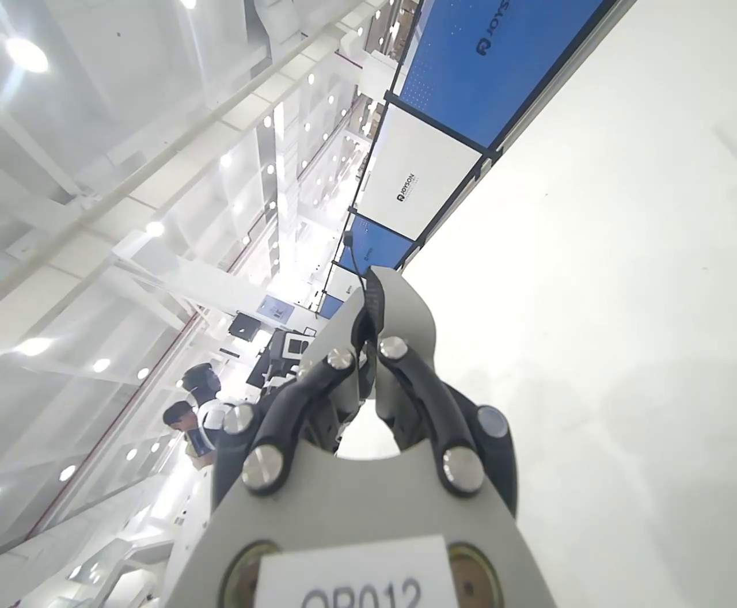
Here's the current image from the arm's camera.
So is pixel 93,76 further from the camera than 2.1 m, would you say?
yes
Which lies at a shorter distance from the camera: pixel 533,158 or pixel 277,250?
Pixel 533,158 is closest.
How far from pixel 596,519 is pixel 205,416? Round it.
About 1.8 m apart.
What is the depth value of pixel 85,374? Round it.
Pixel 85,374 sits about 5.3 m away.
